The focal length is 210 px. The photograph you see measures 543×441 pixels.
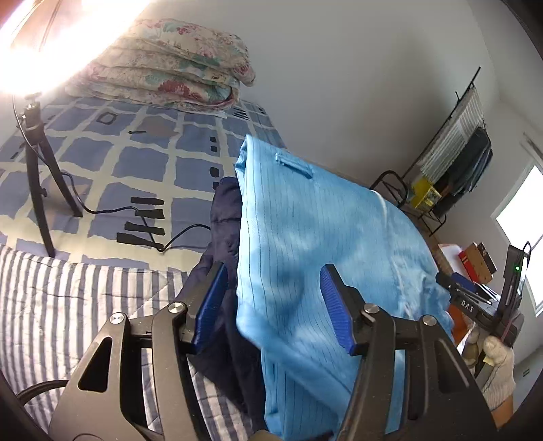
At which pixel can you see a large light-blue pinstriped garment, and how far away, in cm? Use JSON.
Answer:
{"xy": [316, 251], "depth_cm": 14.0}

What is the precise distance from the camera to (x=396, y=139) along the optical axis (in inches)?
58.45

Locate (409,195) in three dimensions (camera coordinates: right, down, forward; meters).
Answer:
(1.216, -0.181, 1.558)

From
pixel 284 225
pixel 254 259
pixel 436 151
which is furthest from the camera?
pixel 436 151

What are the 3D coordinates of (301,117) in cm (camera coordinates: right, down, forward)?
(18.6, -61.9, 121.5)

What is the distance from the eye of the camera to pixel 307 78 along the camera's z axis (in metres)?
1.01

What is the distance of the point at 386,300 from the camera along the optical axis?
162 mm

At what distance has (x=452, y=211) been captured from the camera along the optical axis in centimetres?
204.8

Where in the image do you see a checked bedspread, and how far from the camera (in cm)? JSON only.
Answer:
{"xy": [129, 156], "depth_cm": 38.2}

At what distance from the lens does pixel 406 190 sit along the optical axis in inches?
54.37

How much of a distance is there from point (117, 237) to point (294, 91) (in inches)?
45.97

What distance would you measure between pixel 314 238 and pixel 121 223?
307 mm

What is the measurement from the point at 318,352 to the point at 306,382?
18 mm

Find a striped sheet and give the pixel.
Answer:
(68,299)

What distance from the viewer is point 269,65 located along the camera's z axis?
2.999 feet

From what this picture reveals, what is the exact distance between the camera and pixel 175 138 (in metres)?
0.51

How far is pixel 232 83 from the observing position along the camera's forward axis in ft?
2.00

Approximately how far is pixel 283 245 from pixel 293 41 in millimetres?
1175

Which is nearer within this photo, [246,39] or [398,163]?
[246,39]

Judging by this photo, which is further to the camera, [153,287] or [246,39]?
[246,39]

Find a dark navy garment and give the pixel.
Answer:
(221, 258)

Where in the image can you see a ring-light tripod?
[35,177]
